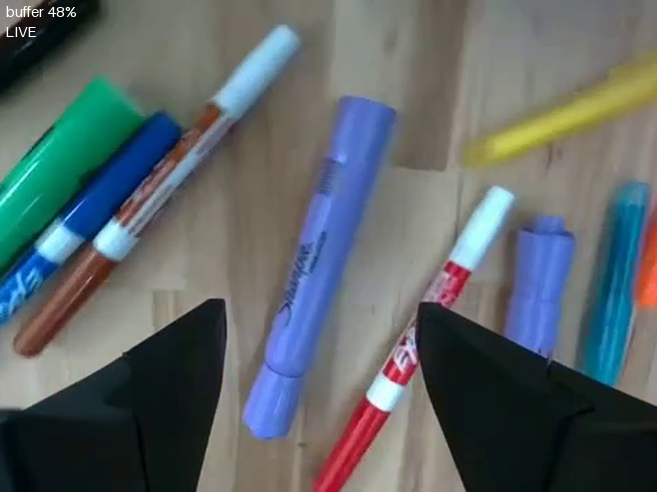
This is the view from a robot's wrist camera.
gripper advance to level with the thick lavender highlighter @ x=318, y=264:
4.0 centimeters
